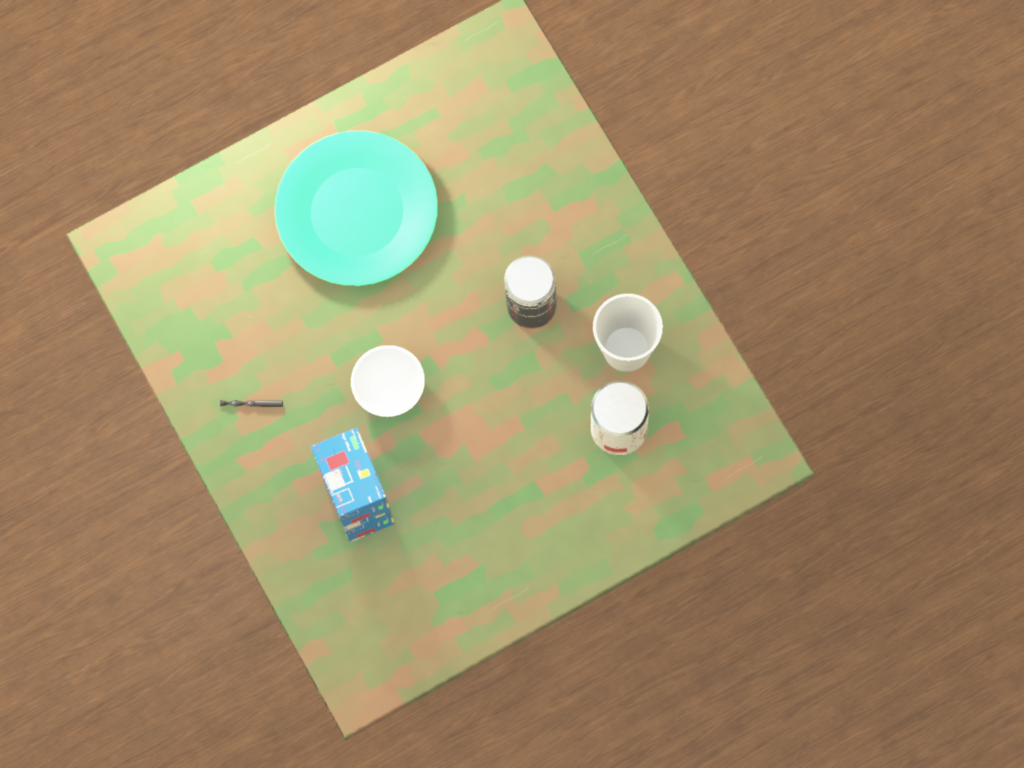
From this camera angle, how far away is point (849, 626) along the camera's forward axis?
466.1cm

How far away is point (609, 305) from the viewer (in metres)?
3.76

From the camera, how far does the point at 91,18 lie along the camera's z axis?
16.293ft

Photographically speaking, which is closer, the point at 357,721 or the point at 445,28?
the point at 357,721

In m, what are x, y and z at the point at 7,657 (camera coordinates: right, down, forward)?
(-0.814, 0.441, 4.684)

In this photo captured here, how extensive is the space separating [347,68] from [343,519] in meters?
1.46

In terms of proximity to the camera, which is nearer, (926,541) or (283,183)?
(283,183)

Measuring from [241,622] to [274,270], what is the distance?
973mm

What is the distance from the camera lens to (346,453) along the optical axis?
11.981ft

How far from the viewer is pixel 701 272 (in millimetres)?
4821

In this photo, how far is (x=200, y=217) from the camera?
3908 millimetres

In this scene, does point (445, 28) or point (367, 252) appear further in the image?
point (445, 28)

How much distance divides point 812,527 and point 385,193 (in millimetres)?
1144

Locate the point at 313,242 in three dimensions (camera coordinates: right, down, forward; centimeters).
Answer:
(-26.6, -18.9, 388.7)

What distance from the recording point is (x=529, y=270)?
12.300ft

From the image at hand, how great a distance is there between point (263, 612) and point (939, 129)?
1386 mm

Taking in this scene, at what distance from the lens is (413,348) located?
12.641 ft
